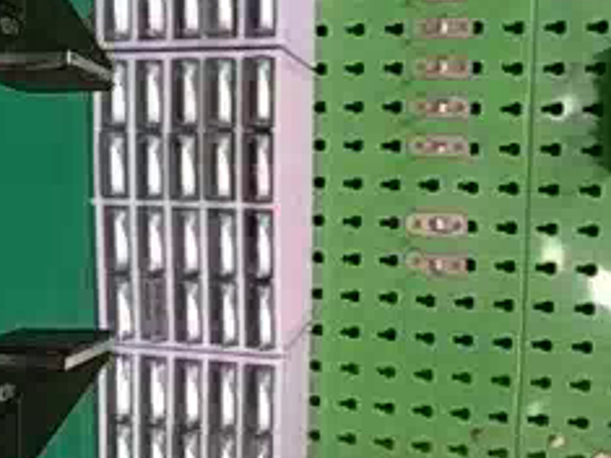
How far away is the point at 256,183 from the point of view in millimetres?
607

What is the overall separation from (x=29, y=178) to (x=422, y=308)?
0.479 meters

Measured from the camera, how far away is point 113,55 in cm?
63.5

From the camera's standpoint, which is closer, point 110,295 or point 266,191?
point 266,191

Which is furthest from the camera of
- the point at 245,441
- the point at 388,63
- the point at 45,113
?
the point at 388,63

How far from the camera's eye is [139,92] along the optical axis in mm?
626

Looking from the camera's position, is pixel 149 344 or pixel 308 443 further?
pixel 308 443

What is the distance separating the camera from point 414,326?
2.426 ft

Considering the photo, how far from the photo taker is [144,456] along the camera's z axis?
66.8 centimetres

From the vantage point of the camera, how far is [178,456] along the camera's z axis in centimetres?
65.8

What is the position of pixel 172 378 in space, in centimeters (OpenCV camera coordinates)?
(-14.7, 16.7, 64.8)

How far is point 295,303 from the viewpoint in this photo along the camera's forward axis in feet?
2.260

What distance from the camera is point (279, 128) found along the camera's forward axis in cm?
60.3

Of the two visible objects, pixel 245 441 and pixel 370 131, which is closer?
pixel 245 441

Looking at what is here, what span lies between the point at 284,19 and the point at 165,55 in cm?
13.6

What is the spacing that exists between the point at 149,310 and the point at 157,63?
0.902 ft

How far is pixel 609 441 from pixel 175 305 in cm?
56.7

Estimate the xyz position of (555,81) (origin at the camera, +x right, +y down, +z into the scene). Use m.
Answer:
(0.309, -0.182, 0.666)

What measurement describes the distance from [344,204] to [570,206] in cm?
28.7

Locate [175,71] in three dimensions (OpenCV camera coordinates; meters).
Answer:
(-0.140, -0.171, 0.616)

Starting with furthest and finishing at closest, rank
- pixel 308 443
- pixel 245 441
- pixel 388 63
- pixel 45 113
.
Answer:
pixel 308 443, pixel 388 63, pixel 245 441, pixel 45 113

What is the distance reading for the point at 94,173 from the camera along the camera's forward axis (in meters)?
0.650

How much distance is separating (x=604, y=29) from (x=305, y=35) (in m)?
0.374
